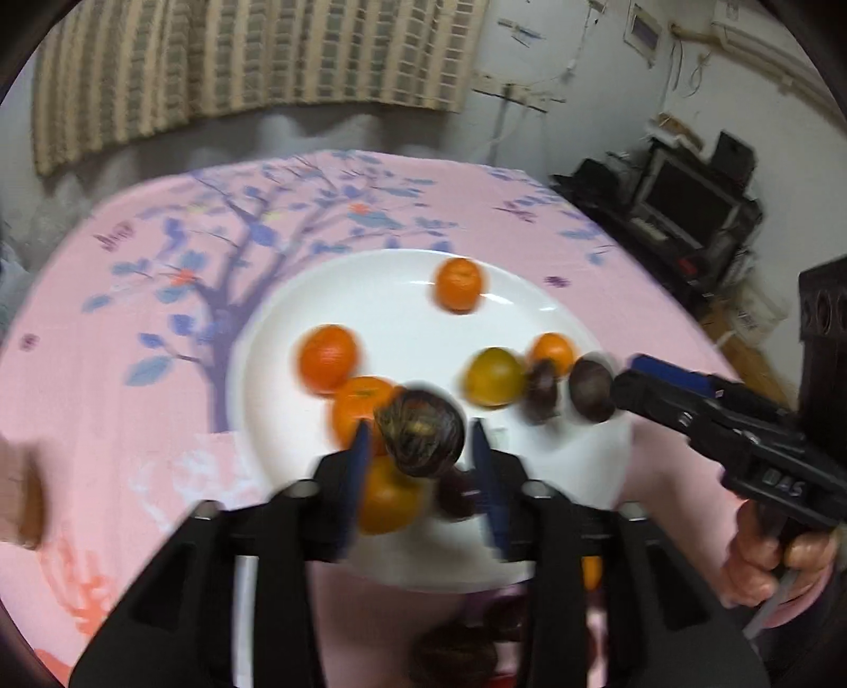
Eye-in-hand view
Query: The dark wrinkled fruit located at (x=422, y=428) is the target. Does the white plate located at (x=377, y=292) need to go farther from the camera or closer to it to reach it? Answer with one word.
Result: Closer.
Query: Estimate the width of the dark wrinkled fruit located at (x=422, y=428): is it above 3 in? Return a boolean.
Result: False
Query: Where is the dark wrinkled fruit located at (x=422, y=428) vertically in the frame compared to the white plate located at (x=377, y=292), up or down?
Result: Down.
